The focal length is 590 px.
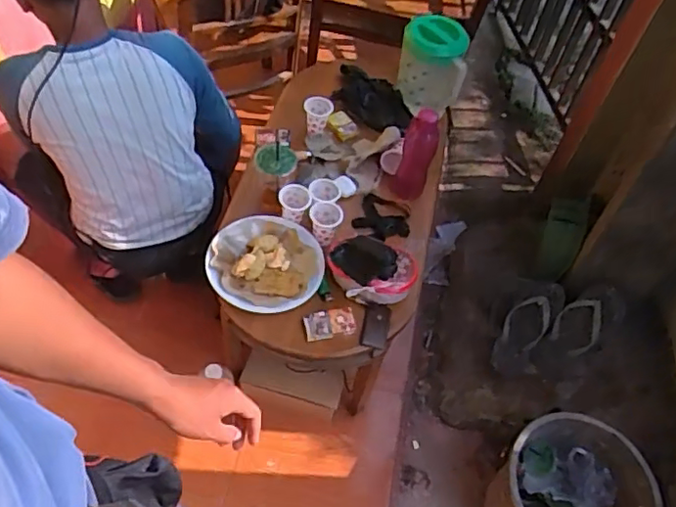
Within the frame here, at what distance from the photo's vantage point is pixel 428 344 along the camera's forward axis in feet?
5.80

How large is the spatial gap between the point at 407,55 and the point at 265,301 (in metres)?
0.76

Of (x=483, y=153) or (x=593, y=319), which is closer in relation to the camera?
(x=593, y=319)

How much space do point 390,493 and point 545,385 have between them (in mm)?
500

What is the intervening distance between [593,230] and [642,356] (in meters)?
0.36

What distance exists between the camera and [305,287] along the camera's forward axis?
1232mm

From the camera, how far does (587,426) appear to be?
1.36 m

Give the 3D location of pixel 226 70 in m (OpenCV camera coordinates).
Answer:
(-0.348, -0.568, 1.831)

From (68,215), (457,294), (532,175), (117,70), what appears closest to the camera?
(117,70)

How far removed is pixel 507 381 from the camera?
5.117 feet

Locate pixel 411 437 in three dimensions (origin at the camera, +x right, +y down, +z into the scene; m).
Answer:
(0.199, 0.498, 1.598)

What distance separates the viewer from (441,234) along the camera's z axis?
193.2 cm

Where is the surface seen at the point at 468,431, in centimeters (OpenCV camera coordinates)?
(36.0, 49.1, 163.0)

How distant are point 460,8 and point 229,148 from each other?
1111 mm

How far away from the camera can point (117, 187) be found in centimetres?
129.2

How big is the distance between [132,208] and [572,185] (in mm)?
1245

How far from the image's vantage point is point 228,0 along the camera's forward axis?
1632mm

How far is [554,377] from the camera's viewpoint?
1564mm

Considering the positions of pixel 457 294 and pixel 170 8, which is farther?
pixel 457 294

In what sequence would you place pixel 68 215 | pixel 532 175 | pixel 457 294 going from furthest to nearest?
pixel 532 175, pixel 457 294, pixel 68 215

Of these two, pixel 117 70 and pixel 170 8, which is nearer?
pixel 117 70

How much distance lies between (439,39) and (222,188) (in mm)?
729

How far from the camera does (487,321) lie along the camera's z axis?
1632mm
